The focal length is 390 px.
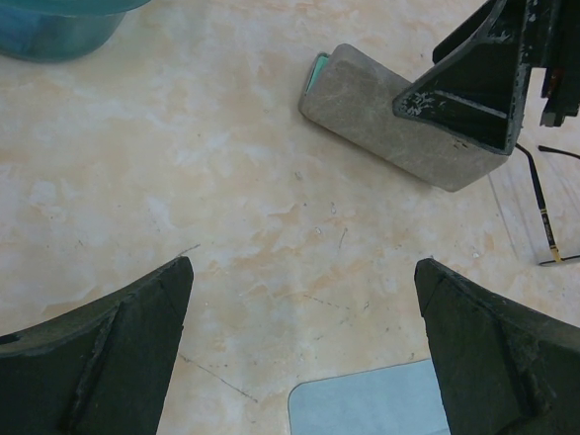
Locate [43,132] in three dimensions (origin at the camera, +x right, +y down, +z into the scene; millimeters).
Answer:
(-156, -54, 248)

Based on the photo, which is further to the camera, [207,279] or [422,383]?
[422,383]

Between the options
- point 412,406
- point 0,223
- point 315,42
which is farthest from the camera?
point 315,42

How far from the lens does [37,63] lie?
0.858 ft

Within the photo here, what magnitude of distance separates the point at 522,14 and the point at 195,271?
0.225 meters

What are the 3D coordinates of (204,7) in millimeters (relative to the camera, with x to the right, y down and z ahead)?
(-74, -182, 335)

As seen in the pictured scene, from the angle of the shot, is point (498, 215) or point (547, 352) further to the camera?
point (498, 215)

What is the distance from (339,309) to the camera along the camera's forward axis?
28.4 centimetres

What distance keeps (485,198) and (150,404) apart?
38.0cm

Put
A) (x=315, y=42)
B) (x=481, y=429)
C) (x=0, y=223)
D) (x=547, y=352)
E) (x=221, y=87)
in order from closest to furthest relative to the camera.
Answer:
(x=547, y=352)
(x=481, y=429)
(x=0, y=223)
(x=221, y=87)
(x=315, y=42)

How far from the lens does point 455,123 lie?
22.8 centimetres

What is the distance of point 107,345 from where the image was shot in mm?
89

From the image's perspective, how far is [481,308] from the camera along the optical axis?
0.093m

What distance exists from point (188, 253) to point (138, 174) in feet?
0.208

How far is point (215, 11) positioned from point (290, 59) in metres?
0.076

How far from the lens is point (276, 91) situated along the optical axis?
0.334 m

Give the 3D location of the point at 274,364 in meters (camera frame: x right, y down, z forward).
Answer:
(-0.010, 0.096, 0.253)

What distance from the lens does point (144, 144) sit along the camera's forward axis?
27.1cm

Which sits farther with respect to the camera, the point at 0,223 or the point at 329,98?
the point at 329,98

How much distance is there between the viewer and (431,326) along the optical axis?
5.13 inches

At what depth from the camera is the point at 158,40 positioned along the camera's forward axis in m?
0.305

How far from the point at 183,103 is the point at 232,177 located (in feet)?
0.225

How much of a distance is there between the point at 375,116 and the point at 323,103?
1.64 inches
